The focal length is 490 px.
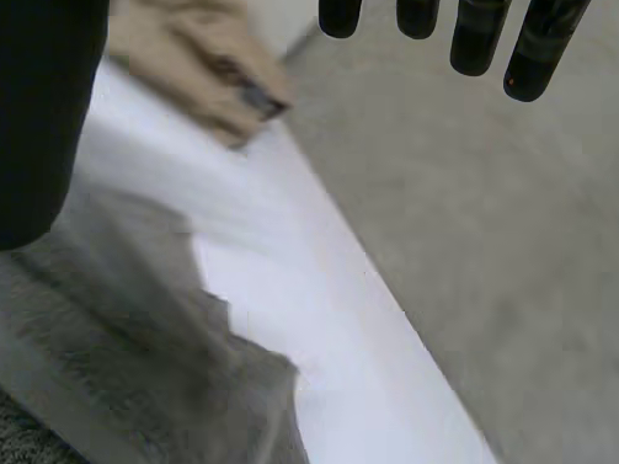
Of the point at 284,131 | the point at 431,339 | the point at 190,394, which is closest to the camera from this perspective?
the point at 190,394

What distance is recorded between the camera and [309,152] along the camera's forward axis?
2.706 feet

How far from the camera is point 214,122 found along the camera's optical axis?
1.677 feet

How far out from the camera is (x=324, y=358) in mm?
388

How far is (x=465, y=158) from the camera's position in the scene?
662 millimetres

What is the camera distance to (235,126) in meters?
0.516

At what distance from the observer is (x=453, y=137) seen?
681 millimetres

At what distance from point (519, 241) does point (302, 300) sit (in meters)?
0.320

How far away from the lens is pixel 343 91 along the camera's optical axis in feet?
2.684

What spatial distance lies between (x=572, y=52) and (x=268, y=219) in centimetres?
46.5

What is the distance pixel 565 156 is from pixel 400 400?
0.366 m

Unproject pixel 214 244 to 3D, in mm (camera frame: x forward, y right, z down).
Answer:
(364, -70, 9)

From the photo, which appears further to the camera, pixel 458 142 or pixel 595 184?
pixel 458 142

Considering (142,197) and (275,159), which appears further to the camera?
(275,159)

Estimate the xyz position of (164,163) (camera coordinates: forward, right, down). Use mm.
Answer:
(382, -114, -54)

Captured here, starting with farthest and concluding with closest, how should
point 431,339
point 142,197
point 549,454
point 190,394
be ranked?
point 431,339 → point 549,454 → point 142,197 → point 190,394

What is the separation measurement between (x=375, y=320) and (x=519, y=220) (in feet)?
0.747

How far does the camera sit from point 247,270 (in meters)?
0.380

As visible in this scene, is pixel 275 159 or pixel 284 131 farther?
pixel 284 131

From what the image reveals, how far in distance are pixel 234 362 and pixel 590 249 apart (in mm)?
453

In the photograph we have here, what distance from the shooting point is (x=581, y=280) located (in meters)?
0.545

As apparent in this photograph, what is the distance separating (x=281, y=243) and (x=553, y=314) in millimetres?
331

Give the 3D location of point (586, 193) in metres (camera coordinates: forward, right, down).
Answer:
(0.564, 0.329, -0.045)
